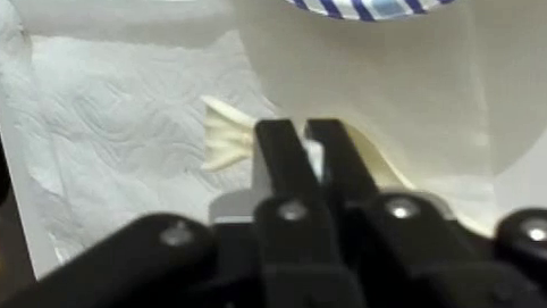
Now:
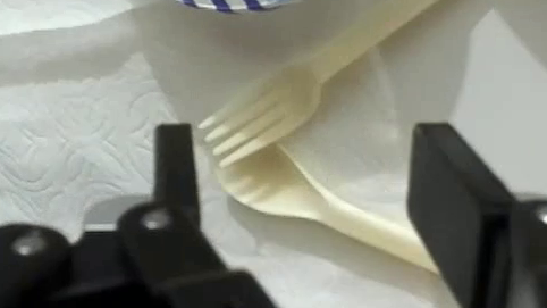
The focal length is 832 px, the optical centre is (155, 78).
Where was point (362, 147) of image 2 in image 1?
[451, 148]
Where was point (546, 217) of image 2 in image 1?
on the gripper
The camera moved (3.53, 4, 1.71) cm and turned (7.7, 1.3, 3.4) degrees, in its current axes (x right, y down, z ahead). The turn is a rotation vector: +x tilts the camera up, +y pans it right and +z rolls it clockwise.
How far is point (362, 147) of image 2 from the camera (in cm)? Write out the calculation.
Same point in image 1: (451, 148)
Lens distortion: small
With the camera's turn undone = (451, 148) rotated by (-7.7, -1.3, -3.4) degrees = (442, 244)
Parallax in y = 244 - 147 = 97 px
Pixels from centre = 244 - 78 = 166 px
Depth = (focal length * move down - pixels from centre * move ahead) / parallax = (832 * 4 - 166 * 1.71) / 97 = (3328 - 283.86) / 97 = 3044.14 / 97 = 31.4 cm
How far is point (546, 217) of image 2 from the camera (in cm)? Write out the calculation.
Same point in image 1: it moves with the camera, so can't triangulate
Depth by eye ~ 12.4 cm
